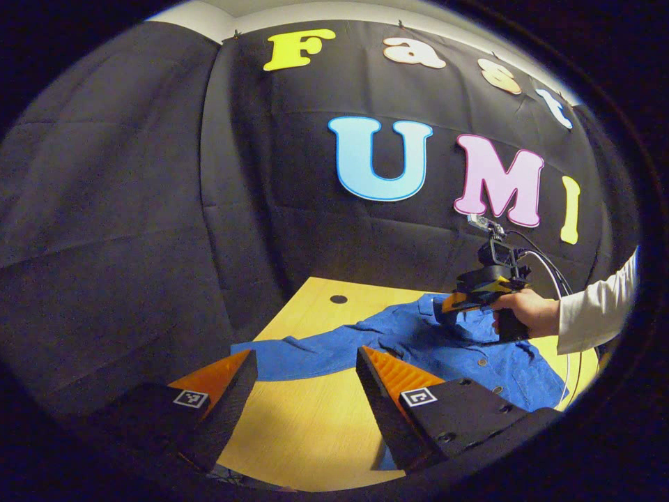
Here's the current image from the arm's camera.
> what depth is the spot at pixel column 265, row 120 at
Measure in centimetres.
Depth: 65.5 centimetres.
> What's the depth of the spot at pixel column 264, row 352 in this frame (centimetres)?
That's 41.8 centimetres.
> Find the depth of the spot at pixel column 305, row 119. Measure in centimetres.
Close to 63.4 centimetres.
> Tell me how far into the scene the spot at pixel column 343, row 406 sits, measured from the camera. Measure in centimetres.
That's 28.5 centimetres.
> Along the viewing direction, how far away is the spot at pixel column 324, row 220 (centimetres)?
Maybe 77.1 centimetres.
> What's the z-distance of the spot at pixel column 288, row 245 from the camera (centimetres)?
The depth is 84.7 centimetres.
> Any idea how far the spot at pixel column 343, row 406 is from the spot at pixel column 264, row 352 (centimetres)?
My estimate is 22.0 centimetres.
